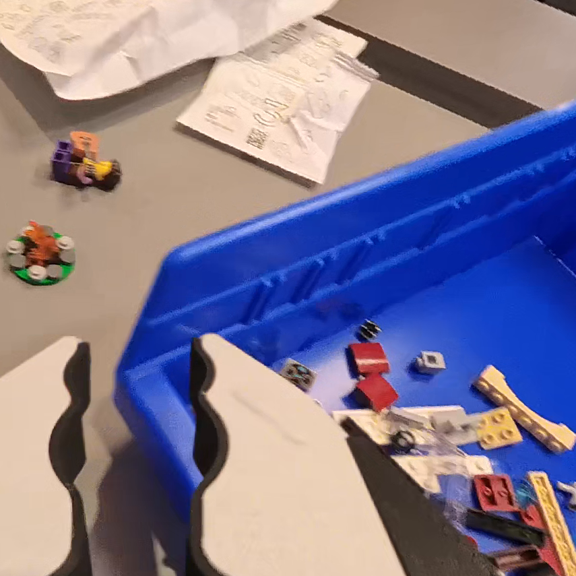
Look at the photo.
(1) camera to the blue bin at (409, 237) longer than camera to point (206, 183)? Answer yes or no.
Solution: No
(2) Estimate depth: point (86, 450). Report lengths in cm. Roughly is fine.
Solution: 21 cm
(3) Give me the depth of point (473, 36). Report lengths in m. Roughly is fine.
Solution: 0.50 m
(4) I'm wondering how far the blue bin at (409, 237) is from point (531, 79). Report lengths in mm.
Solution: 295 mm
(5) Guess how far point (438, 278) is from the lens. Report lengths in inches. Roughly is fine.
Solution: 13 in
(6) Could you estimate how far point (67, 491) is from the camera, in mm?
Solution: 73 mm
